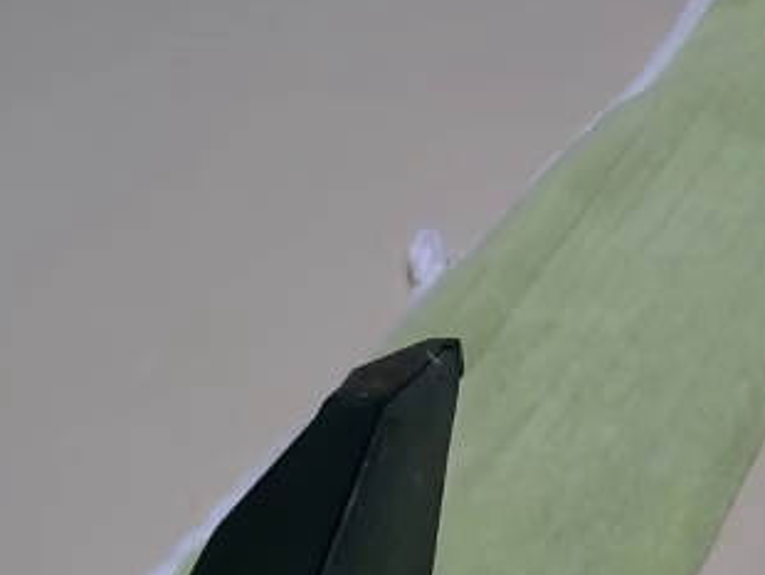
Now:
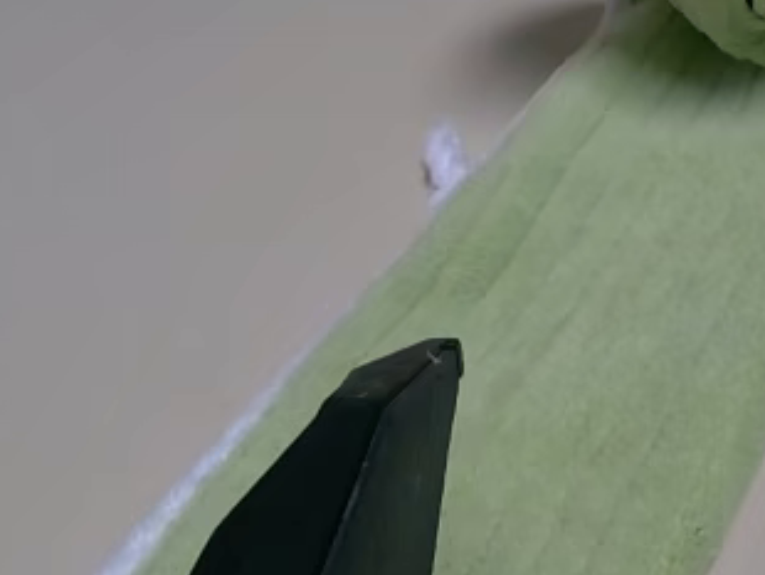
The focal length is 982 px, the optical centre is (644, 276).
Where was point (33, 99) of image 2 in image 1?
[45, 196]
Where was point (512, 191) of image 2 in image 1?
[489, 288]
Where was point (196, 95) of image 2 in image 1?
[198, 194]
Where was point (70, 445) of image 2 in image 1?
[60, 523]
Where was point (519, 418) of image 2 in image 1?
[485, 501]
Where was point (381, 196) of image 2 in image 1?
[366, 291]
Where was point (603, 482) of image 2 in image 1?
[560, 563]
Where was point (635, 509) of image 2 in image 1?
out of view
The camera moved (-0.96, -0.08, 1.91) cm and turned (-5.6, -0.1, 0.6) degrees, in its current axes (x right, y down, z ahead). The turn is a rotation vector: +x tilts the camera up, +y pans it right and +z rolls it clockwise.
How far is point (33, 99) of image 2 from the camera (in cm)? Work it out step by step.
Match in image 1: (45, 196)
Lens distortion: too large to triangulate
Estimated depth ≈ 36.9 cm
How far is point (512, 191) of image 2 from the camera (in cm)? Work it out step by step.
Match in image 1: (489, 288)
Lens distortion: small
Corrected for the turn = (489, 288) rotated by (5.6, 0.1, -0.6) degrees = (490, 193)
Shift in x = 490 − 512 = -22 px
Pixels from centre = 490 − 644 = -154 px
Depth = (focal length × move right − pixels from centre × move ahead) / shift = (982 × (-0.96) − (-154) × 1.91) / (-22) = (-942.72 − (-294.14)) / (-22) = -648.58 / (-22) = 29.5 cm
